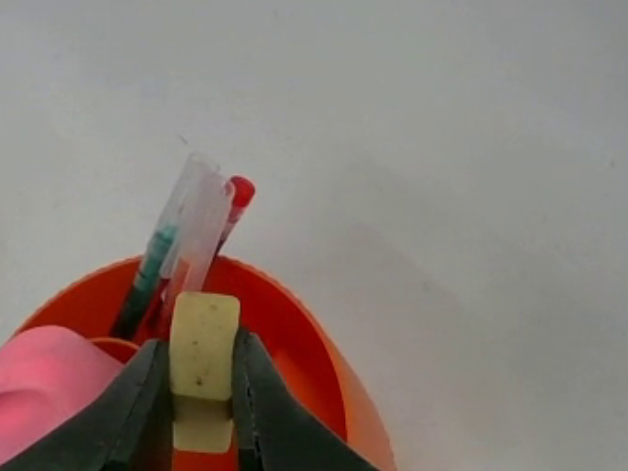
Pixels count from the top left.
How far is the spot at pixel (470,23) from where the picture was taken (centimetres)? Answer in JSON. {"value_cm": 39.3}
Distance of the spot at pixel (285,427) from the lens (centimetres)? Answer in JSON. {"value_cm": 9.5}
depth of the spot at pixel (519,338)
Answer in centimetres. Answer in JSON. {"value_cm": 30.1}
how far is it the spot at pixel (285,427) to the spot at pixel (470,23)
Answer in centimetres. Answer in JSON. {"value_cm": 33.8}
Can you tell how far the spot at pixel (555,144) is from the camera (centimetres)? Answer in JSON. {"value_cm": 34.1}
Estimate how far from the lens the spot at pixel (224,23) is. Answer in centimetres. Answer in JSON. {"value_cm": 45.5}
